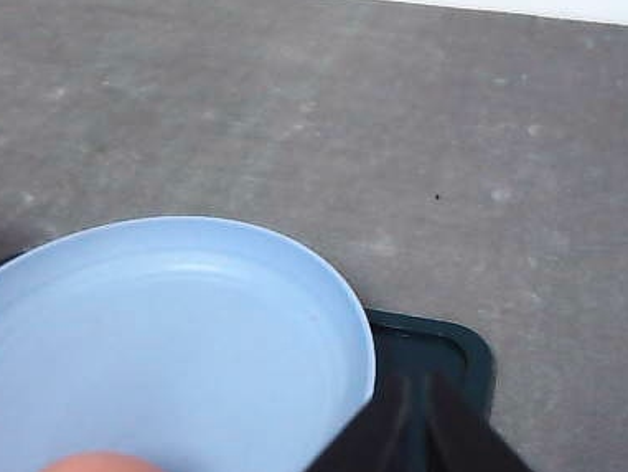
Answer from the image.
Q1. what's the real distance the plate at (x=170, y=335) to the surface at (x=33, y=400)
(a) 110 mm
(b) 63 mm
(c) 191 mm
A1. (b) 63 mm

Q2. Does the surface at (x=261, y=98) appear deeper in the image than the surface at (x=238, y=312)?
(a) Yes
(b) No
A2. (a) Yes

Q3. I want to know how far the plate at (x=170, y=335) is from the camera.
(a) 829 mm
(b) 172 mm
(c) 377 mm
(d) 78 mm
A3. (c) 377 mm

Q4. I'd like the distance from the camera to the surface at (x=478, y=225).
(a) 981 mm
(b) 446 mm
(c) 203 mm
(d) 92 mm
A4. (b) 446 mm

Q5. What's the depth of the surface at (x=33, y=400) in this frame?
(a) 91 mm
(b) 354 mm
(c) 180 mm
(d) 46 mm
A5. (b) 354 mm

